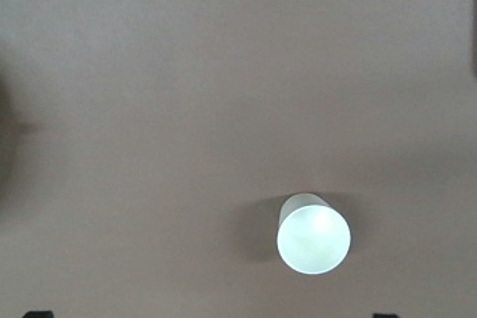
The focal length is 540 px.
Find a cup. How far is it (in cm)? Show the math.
Location: (314, 231)
Endpoints: (277, 230), (350, 239)
Size in the image = sqrt((350 - 277)^2 + (239 - 230)^2) = 74 px
Physical size ≈ 7.6 cm
Depth = focal length * physical size / size in the image = 540 * 7.6 / 74 = 55.5 cm
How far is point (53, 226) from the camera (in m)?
0.644
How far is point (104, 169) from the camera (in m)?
0.633
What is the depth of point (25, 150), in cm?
62.7
